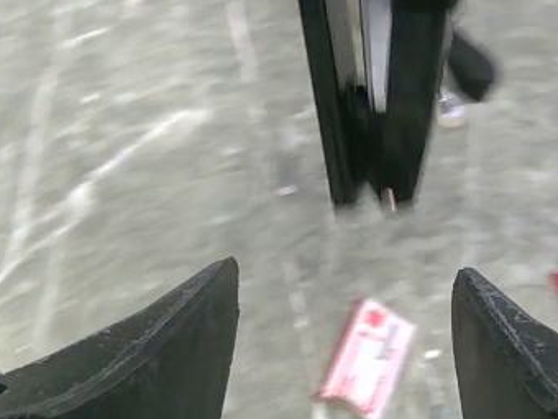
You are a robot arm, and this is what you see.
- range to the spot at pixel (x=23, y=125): 37.3 centimetres
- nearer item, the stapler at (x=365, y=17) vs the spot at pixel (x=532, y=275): the stapler at (x=365, y=17)
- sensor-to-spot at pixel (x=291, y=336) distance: 38.6 centimetres
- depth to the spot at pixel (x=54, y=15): 39.9 centimetres
